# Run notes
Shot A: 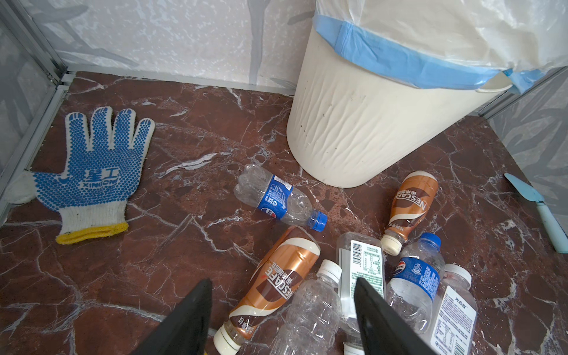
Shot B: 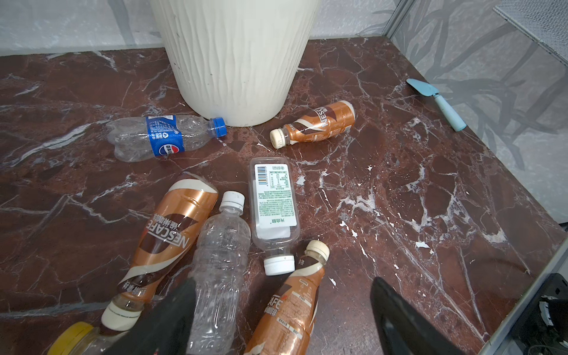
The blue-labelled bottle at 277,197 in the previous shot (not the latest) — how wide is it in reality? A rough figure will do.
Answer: 59 millimeters
